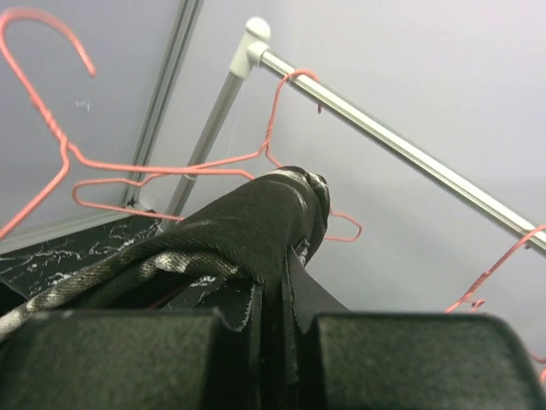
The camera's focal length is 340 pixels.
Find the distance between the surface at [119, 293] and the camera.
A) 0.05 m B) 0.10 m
B) 0.10 m
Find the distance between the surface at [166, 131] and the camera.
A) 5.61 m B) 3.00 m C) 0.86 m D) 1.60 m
C) 0.86 m
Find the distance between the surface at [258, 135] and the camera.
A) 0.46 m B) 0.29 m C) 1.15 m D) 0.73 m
D) 0.73 m
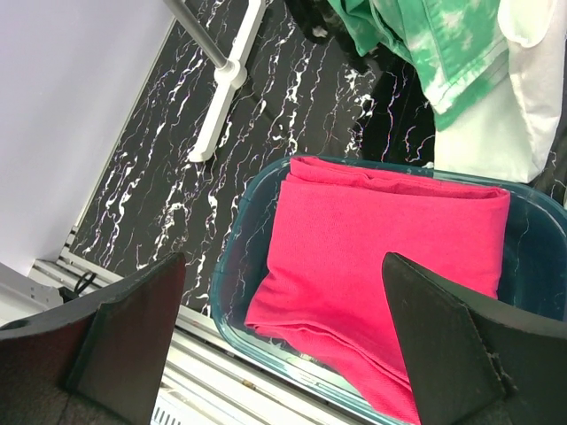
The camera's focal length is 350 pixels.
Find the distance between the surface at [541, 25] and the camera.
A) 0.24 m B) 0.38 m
A) 0.24 m
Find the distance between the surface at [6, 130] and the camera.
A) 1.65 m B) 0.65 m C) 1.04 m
B) 0.65 m
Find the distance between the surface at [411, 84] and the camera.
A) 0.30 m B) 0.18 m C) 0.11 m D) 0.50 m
D) 0.50 m
